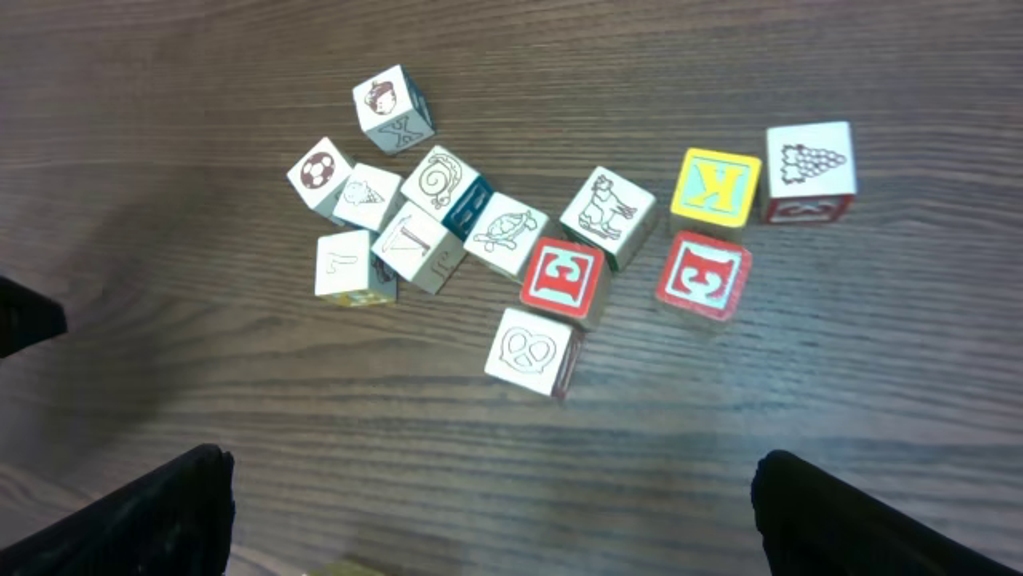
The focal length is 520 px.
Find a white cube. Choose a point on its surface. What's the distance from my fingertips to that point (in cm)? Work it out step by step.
Where the fingertips would meet: at (505, 476), depth: about 9.5 cm
White cube: at (395, 120), depth: about 27.1 cm
Forward = object depth - fingertip depth = 27.1 - 9.5 = 17.6 cm
Right of the fingertips: about -5.8 cm
Down from the fingertips: about -12.1 cm
Distance = sqrt(forward^2 + right^2 + down^2) = sqrt(17.6^2 + (-5.8)^2 + (-12.1)^2) = 22.1 cm
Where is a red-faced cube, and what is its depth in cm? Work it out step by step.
Location: (566, 285)
Opposite edges: (558, 316), (578, 245)
Apparent size = sqrt((578 - 558)^2 + (316 - 245)^2) = 74 px
True size: about 3.1 cm
Distance from the camera = focal length * true size / apparent size = 520 * 3.1 / 74 = 21.8 cm
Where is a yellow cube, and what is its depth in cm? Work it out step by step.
Location: (715, 189)
Opposite edges: (706, 234), (723, 152)
Apparent size = sqrt((723 - 706)^2 + (234 - 152)^2) = 84 px
True size: about 3.4 cm
Distance from the camera = focal length * true size / apparent size = 520 * 3.4 / 84 = 21.0 cm
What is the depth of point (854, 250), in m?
0.213
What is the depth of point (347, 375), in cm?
27.1
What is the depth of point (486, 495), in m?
0.233
